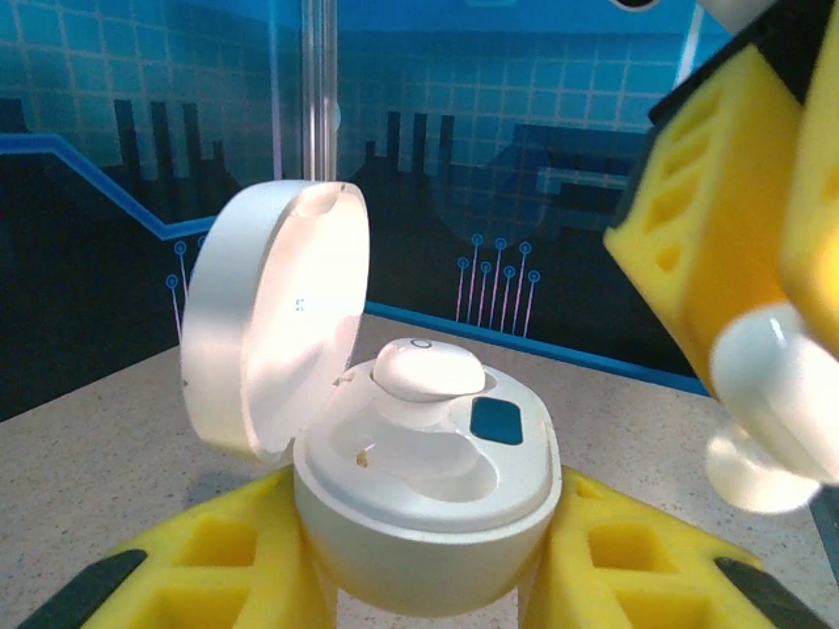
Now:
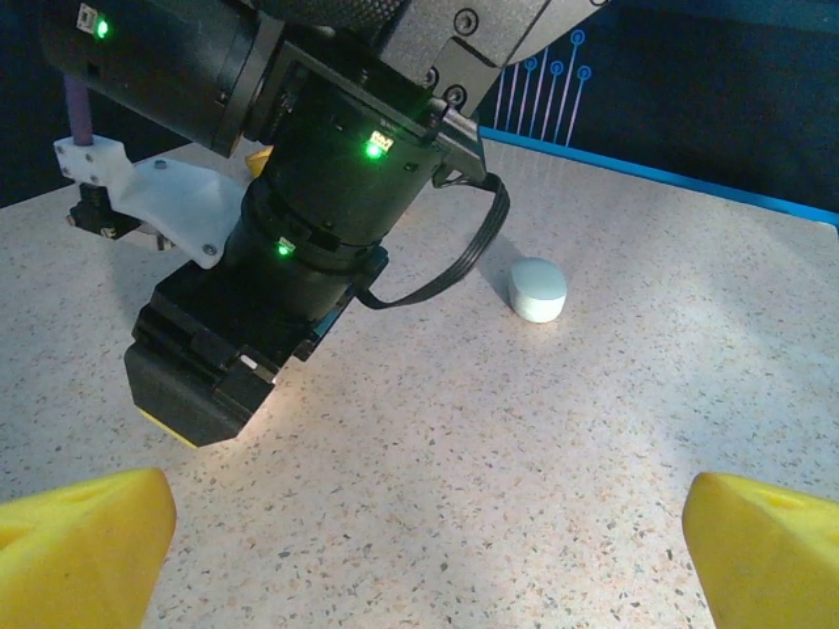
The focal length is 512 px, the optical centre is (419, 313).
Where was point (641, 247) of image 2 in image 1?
[607, 449]
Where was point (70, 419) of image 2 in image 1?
out of view
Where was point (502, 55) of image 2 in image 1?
moved
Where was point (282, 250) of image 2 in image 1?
moved
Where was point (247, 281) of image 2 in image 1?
moved
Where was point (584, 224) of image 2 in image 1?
hidden
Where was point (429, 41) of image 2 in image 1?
moved
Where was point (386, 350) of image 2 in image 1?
hidden
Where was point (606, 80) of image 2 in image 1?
[554, 283]
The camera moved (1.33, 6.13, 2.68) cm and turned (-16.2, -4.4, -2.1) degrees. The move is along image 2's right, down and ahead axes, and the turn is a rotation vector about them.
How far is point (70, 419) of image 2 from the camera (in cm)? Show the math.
Same point in image 1: out of view, so can't triangulate
Depth by eye ≈ 28.9 cm
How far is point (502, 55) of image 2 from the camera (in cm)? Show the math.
Same point in image 1: it moved, so can't triangulate
Depth by eye ≈ 14.1 cm
